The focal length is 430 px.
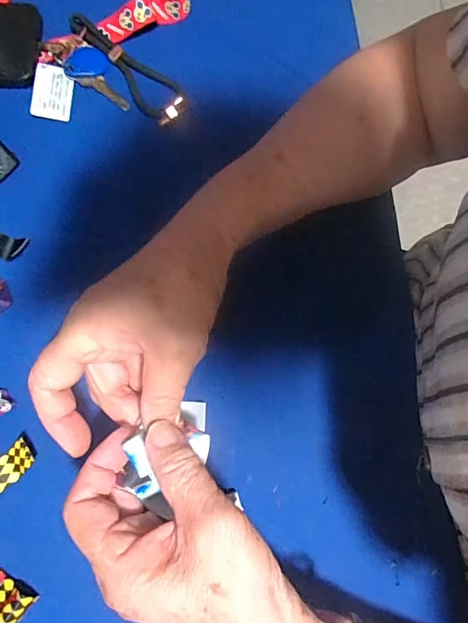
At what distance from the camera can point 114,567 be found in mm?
196

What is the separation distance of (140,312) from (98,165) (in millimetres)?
201

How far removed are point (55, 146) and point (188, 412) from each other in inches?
9.69

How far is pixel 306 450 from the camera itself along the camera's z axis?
1.042ft

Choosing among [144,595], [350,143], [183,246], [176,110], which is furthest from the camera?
[176,110]

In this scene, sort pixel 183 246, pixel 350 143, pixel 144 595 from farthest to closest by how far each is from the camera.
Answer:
pixel 350 143
pixel 183 246
pixel 144 595

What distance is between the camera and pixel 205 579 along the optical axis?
194 millimetres

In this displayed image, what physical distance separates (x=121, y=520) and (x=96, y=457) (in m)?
0.04

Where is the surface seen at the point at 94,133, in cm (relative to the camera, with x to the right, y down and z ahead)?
(-11.9, -15.2, 36.5)

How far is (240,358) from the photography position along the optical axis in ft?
1.10

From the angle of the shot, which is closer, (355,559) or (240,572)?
(240,572)

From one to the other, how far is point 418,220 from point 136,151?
1.00 m

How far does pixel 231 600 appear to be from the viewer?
190 millimetres

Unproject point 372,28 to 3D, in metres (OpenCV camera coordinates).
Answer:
(0.474, -0.974, 1.448)

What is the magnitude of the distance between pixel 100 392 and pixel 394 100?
27.9cm

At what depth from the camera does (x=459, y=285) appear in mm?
201

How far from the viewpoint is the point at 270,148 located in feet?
0.90

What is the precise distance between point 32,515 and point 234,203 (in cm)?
25.5

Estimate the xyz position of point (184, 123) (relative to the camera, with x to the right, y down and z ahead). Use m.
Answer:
(-0.043, -0.161, 0.365)

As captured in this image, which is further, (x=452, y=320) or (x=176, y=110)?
(x=176, y=110)

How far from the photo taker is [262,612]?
0.19 m

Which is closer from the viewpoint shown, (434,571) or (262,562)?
(262,562)

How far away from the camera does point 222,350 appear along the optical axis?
13.10 inches
